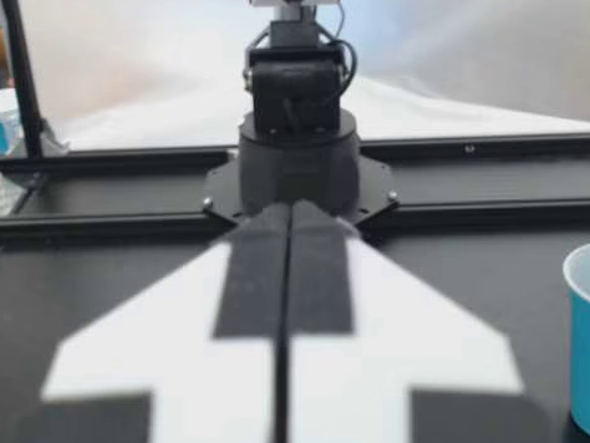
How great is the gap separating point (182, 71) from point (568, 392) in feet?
1.95

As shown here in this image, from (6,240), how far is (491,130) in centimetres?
60.6

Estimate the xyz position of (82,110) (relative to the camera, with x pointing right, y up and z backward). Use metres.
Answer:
(-0.260, 0.137, -0.970)

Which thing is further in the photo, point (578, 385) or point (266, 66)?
point (266, 66)

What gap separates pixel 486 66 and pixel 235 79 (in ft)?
1.02

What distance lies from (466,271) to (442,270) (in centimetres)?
2.2

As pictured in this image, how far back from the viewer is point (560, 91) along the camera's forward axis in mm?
1015

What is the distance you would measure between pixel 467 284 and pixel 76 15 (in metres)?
0.54

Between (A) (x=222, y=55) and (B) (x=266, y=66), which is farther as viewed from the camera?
(A) (x=222, y=55)

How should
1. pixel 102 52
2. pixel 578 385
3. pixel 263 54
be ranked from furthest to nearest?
pixel 102 52
pixel 263 54
pixel 578 385

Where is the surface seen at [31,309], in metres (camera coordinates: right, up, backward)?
(-0.233, -0.078, -0.696)

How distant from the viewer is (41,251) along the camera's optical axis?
31.07 inches

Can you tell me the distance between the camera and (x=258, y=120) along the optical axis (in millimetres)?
766

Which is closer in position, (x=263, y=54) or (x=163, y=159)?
(x=263, y=54)

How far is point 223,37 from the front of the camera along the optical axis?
0.95 metres

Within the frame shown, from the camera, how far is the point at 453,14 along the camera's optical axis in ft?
3.16

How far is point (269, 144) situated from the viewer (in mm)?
762

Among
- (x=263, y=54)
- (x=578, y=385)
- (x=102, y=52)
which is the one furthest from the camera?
(x=102, y=52)

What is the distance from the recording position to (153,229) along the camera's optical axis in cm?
81.5

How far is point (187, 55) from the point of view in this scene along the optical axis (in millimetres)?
958

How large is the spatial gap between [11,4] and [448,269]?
55.5 centimetres

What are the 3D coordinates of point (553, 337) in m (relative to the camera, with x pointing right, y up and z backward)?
(0.209, -0.095, -0.646)

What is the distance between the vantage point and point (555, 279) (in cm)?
72.6
